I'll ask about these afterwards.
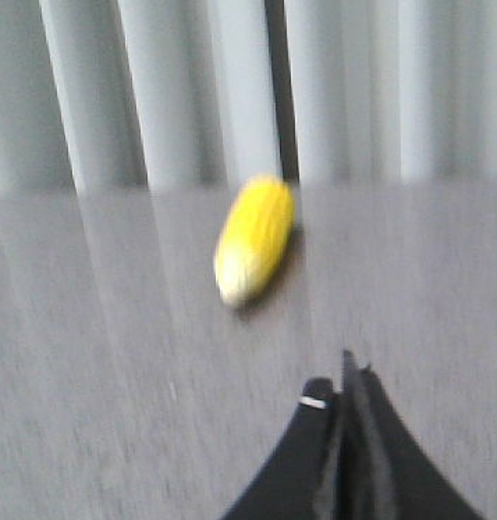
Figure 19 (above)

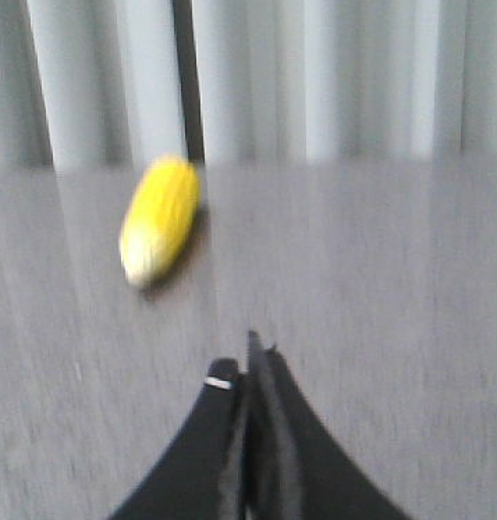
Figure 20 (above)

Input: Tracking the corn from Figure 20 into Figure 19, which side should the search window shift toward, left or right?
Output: right
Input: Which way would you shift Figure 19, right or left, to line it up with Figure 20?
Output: left
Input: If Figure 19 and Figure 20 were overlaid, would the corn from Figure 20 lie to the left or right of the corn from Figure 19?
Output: left
